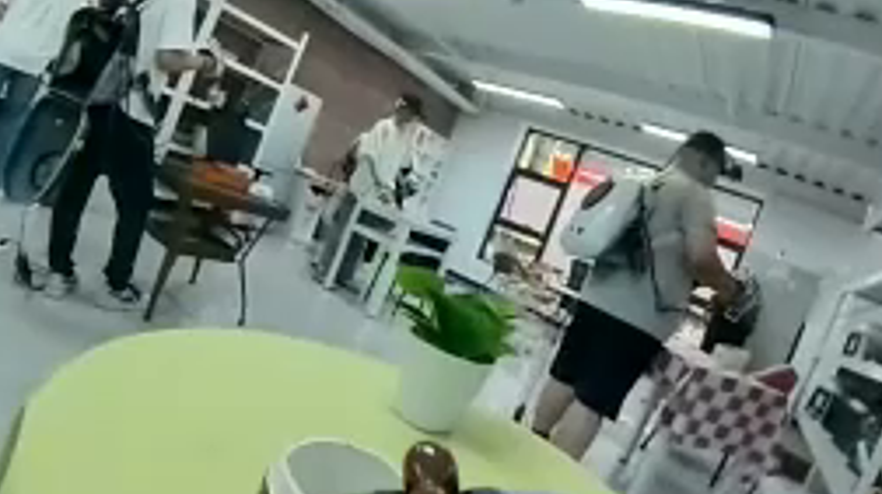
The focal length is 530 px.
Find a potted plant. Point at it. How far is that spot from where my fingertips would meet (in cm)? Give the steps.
Where the fingertips would meet: at (450, 465), depth: about 11.0 cm
Potted plant: at (460, 331), depth: about 56.1 cm
Forward = object depth - fingertip depth = 56.1 - 11.0 = 45.1 cm
Right of the fingertips: about 4.2 cm
Down from the fingertips: about 6.3 cm
Total distance = sqrt(forward^2 + right^2 + down^2) = sqrt(45.1^2 + 4.2^2 + 6.3^2) = 45.7 cm
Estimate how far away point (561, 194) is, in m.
4.581
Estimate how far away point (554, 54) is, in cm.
463.7
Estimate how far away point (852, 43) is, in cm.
225.0
